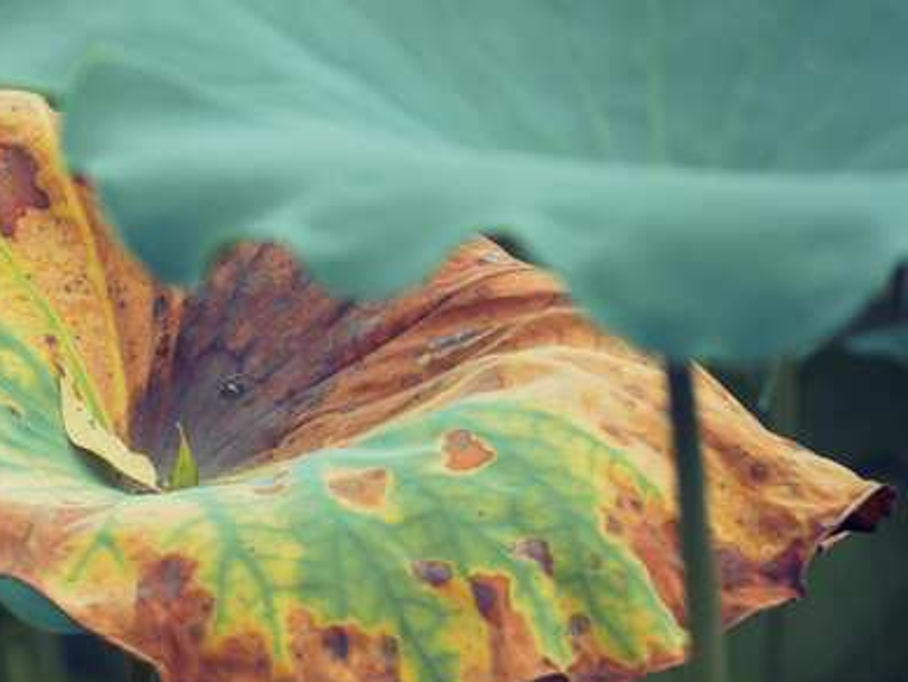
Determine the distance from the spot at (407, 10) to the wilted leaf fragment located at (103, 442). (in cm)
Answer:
About 22.2 cm, straight-line.
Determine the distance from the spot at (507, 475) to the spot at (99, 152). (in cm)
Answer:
About 31.5 cm, straight-line.
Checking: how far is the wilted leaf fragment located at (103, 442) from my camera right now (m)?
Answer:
The camera is 1.513 m from the wilted leaf fragment located at (103, 442).
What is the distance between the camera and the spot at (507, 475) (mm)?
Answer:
Approximately 1467 mm.
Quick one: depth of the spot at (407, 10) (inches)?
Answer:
That's 54.5 in.
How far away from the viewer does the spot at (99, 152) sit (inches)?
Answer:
47.3 in or so.
